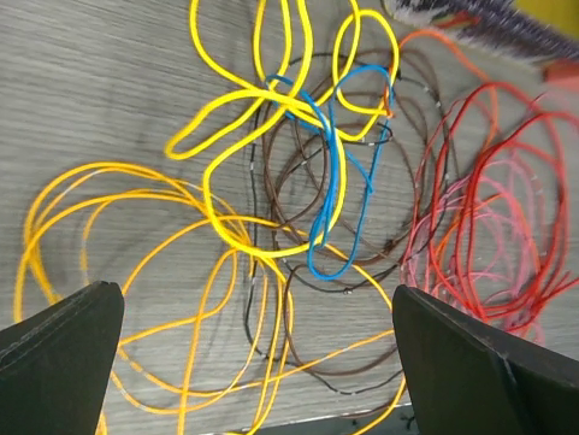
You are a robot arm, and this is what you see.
1. What's the depth to pixel (102, 86) (meters)?
0.202
2. What's the depth to pixel (181, 31) (meters)?
0.220
3. What's the depth to pixel (353, 291) (meters)?
0.290
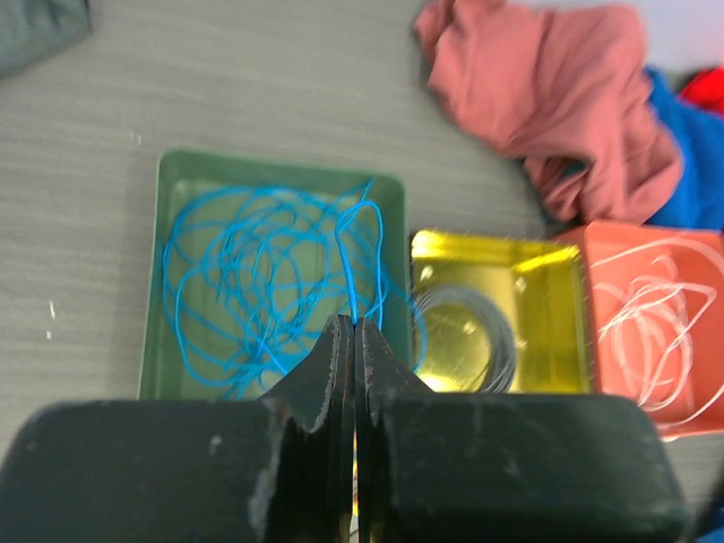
4. What's the depth to pixel (636, 412) (meters)?
0.035
5. What's the depth to pixel (122, 203) (meters)?
0.338
6. What's the depth to pixel (545, 181) (meters)?
0.434
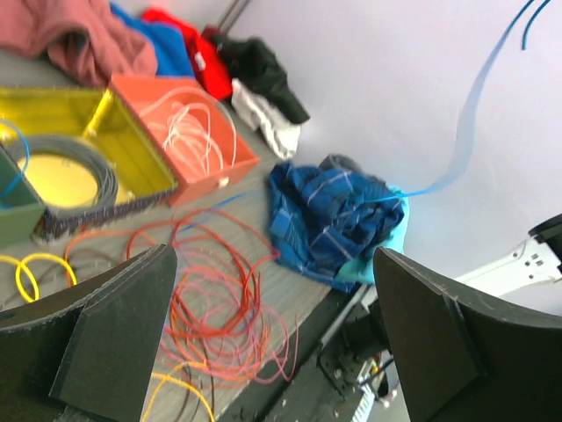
7. What's the depth to pixel (470, 153) (meters)?
0.707
8. What's the depth to pixel (451, 69) (meters)?
0.689
9. What's the depth to pixel (54, 261) (meters)?
0.346
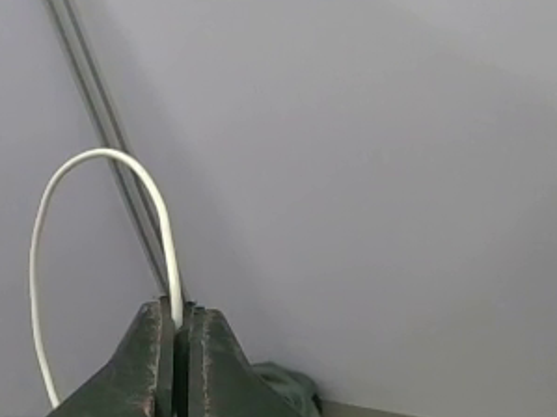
10. What's the depth to pixel (207, 205) (meters)?
1.011
11. What's the depth to pixel (505, 349) (meters)?
0.862
12. What's the depth to pixel (228, 216) (meters)?
1.001
